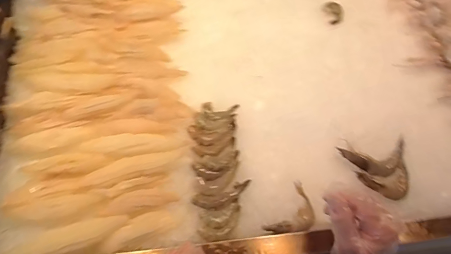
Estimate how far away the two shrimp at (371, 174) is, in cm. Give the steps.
Edge pixels: (335, 147), (403, 147)
Actual size: about 9.6 cm
Apparent size = 403 - 335 = 68 px
Focal length: about 350 px
Depth = focal length * actual size / apparent size = 350 * 9.6 / 68 = 49.4 cm
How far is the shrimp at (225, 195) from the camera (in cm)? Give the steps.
Edge pixels: (192, 199), (247, 184)
Actual size: about 7.5 cm
Apparent size = sqrt((247 - 192)^2 + (199 - 184)^2) = 57 px
Depth = focal length * actual size / apparent size = 350 * 7.5 / 57 = 46.1 cm
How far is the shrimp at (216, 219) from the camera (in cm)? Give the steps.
Edge pixels: (198, 214), (239, 214)
Actual size: about 5.2 cm
Apparent size = 239 - 198 = 41 px
Depth = focal length * actual size / apparent size = 350 * 5.2 / 41 = 44.4 cm
